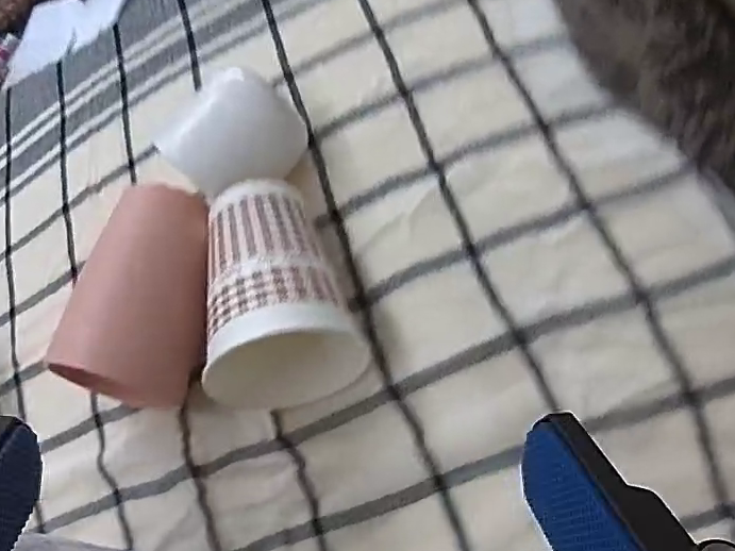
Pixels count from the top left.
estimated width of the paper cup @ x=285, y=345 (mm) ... 58
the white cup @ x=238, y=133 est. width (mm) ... 63
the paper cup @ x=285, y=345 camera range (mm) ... 268
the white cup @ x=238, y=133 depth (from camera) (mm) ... 322
